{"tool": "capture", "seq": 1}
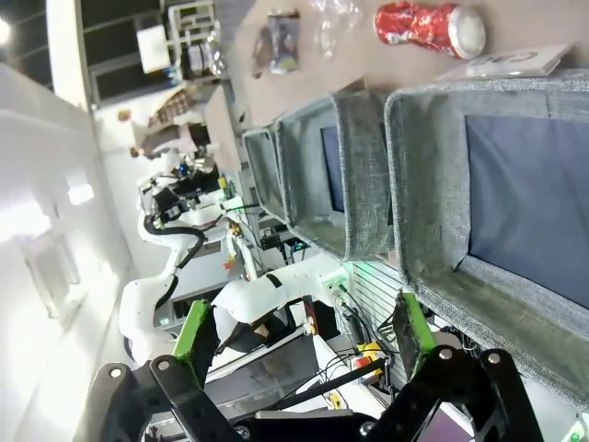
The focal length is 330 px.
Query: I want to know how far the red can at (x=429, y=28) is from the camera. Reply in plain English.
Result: I'd estimate 258 mm.
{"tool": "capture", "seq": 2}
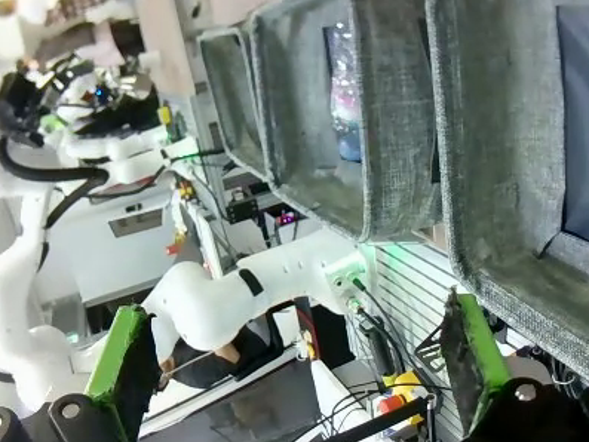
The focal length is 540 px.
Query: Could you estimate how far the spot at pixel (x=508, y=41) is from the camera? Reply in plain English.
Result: 333 mm from the camera.
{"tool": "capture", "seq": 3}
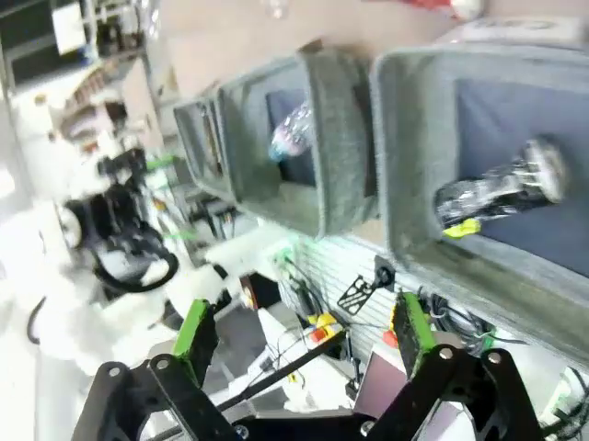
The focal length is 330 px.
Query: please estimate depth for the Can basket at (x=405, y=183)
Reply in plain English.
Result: It's 327 mm away.
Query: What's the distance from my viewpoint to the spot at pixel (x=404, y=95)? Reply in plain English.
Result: It's about 288 mm away.
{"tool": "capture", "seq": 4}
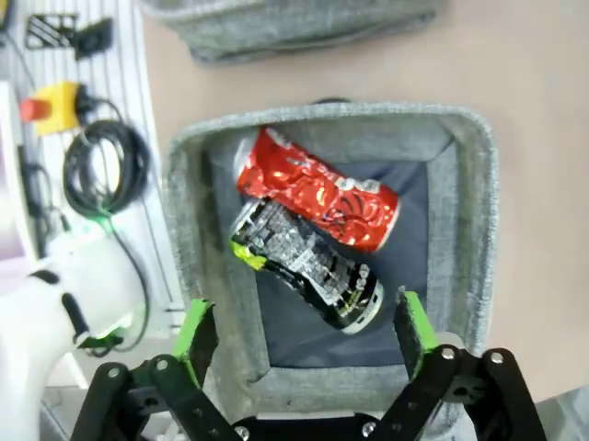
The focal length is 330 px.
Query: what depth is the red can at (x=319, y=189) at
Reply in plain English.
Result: Looks like 239 mm.
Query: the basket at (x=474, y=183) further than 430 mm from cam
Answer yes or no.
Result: no
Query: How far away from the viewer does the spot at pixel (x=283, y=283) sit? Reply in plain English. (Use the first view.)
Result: 1003 mm from the camera.
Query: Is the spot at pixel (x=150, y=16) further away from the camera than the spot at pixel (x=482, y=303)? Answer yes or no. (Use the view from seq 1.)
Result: yes
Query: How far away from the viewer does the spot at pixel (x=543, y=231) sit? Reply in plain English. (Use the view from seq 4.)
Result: Roughly 266 mm.
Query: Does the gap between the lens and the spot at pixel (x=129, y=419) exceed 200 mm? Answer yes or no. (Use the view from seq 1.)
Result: no
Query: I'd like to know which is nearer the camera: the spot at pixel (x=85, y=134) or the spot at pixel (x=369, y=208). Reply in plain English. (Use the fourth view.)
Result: The spot at pixel (x=369, y=208) is closer.
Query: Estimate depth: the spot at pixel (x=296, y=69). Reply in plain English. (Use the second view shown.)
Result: It's about 651 mm away.
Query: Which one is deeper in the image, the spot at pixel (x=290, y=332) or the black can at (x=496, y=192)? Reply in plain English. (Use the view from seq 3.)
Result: That would be the spot at pixel (x=290, y=332).
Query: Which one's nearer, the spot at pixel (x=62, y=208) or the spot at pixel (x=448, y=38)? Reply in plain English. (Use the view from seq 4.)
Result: The spot at pixel (x=448, y=38) is nearer the lens.
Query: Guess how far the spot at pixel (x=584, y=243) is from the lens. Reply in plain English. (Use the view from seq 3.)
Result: The depth is 218 mm.
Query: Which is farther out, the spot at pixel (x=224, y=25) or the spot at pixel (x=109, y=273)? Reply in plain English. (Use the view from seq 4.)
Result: The spot at pixel (x=109, y=273) is further away.
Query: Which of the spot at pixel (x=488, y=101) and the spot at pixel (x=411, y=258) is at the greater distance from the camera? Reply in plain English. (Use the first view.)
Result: It's the spot at pixel (x=411, y=258).
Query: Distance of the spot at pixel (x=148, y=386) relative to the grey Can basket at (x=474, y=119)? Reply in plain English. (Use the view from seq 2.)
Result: It's about 285 mm.
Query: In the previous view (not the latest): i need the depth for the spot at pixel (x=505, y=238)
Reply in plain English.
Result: That's 294 mm.
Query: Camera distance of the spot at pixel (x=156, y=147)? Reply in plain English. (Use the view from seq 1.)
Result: It's about 4699 mm away.
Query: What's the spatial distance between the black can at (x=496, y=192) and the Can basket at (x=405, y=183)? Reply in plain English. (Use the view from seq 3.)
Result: roughly 101 mm
